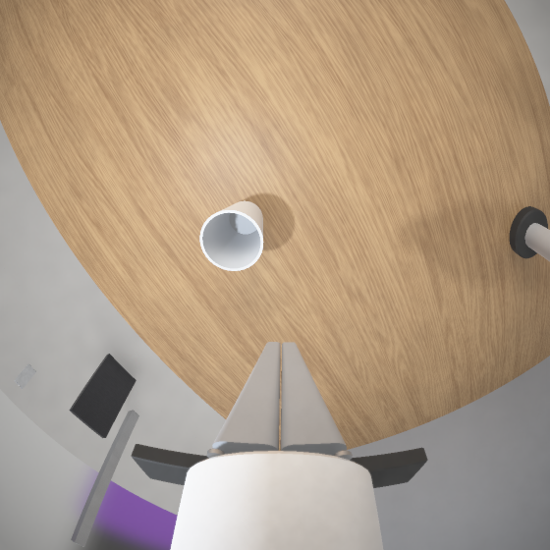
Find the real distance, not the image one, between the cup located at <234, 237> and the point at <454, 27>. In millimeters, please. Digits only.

446

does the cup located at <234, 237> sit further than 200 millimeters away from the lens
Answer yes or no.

yes

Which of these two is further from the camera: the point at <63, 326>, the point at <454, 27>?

point at <63, 326>

